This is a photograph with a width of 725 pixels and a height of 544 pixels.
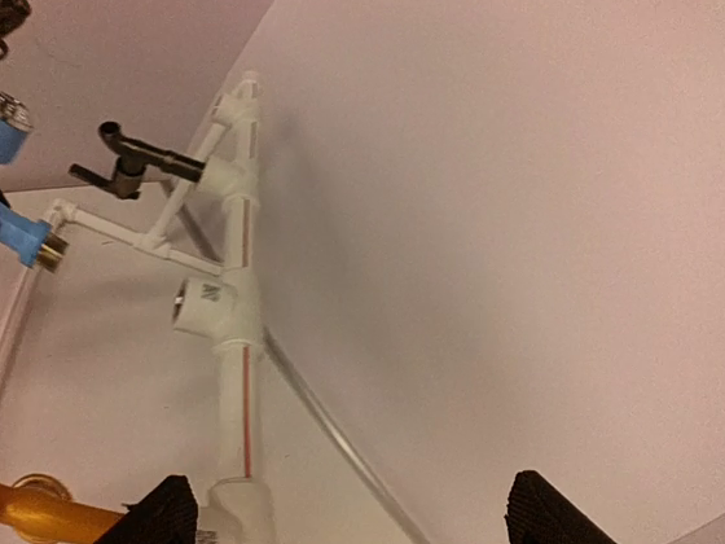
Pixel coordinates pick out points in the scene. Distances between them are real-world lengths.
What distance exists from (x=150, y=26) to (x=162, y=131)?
25.9cm

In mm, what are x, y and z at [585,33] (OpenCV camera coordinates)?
(301, -320, 490)

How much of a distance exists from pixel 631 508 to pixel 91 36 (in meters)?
1.123

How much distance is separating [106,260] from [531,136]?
70.9 centimetres

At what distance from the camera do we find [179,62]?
728 mm

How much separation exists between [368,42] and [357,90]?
0.084 meters

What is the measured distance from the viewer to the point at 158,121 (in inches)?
31.86

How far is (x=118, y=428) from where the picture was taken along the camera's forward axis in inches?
20.82

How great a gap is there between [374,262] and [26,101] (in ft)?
2.134

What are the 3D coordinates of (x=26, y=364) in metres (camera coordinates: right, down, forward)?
(-0.465, 0.128, 0.488)

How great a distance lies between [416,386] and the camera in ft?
2.312

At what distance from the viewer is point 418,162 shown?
0.651 metres

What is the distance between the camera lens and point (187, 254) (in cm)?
80.5

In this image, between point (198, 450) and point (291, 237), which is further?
point (291, 237)

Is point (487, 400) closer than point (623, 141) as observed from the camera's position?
No

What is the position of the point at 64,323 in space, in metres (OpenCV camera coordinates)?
(-0.450, 0.077, 0.568)

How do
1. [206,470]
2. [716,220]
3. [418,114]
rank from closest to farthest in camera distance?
[716,220], [206,470], [418,114]

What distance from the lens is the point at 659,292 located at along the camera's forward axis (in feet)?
1.623

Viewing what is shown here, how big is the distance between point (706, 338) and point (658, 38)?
397 millimetres

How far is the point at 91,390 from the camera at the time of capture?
0.535 metres

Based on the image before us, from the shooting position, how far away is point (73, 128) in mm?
669

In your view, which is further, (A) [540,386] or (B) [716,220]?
(A) [540,386]

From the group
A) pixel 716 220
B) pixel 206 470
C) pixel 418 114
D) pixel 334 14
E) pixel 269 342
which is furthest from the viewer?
pixel 269 342
